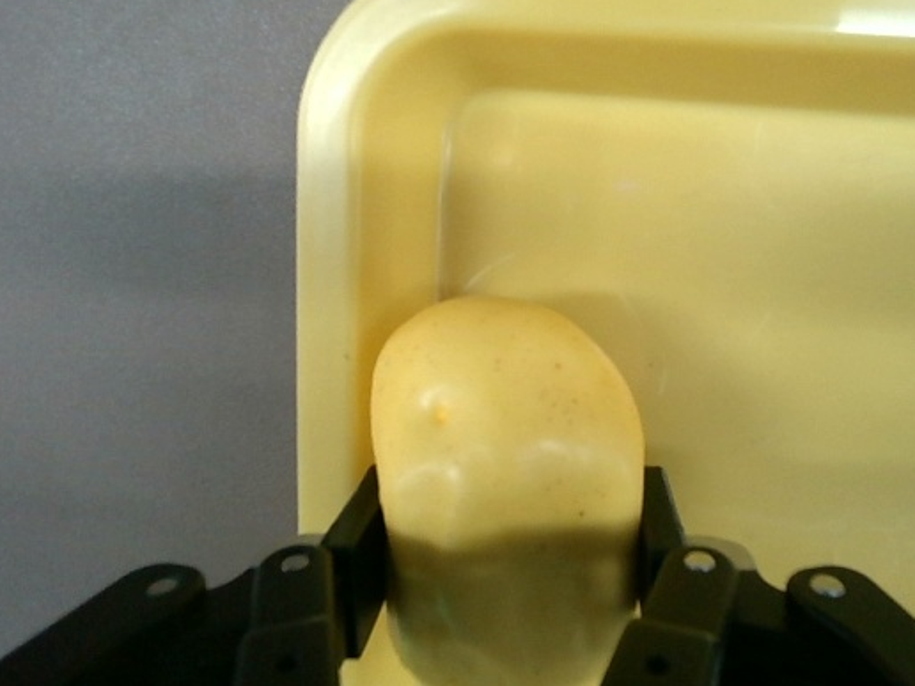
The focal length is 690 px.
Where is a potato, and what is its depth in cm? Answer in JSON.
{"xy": [509, 445], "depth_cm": 12.1}
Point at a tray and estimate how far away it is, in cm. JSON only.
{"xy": [821, 194], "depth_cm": 16.8}
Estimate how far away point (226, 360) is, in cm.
20.1
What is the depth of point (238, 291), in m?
0.20
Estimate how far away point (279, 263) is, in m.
0.19
